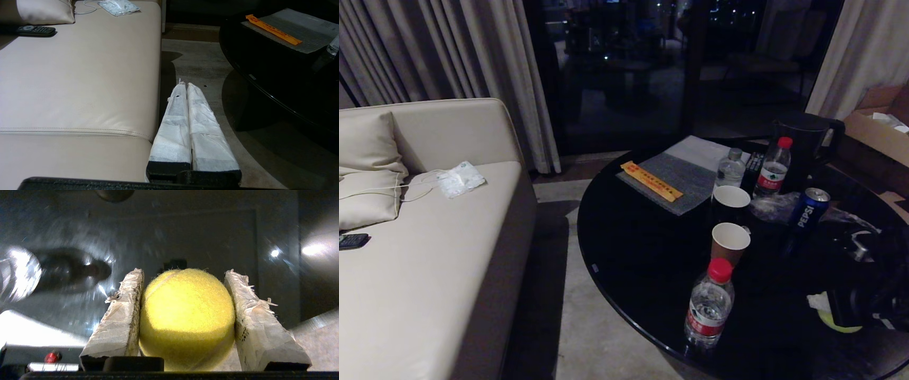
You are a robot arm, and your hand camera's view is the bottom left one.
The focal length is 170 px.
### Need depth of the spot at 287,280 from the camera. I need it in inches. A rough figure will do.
approx. 11 in

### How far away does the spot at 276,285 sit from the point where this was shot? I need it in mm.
approx. 277 mm

